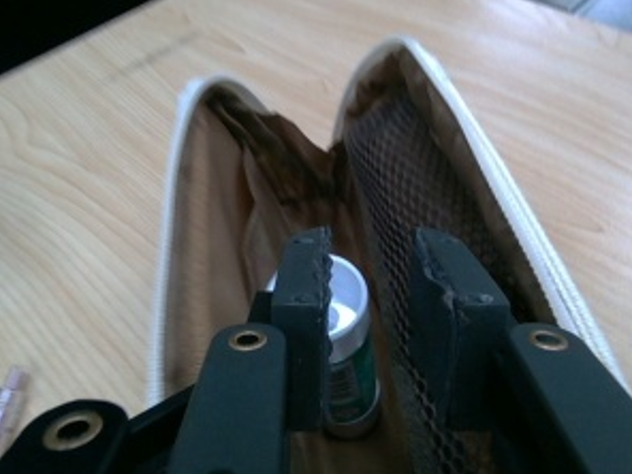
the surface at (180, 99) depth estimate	33.0 centimeters
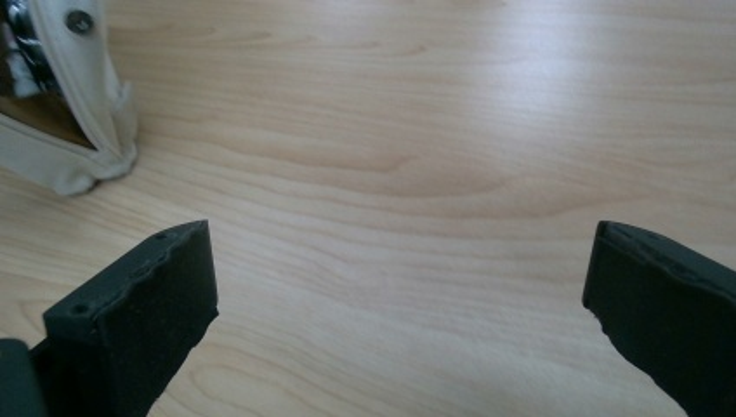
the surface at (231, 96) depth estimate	24.5 centimeters
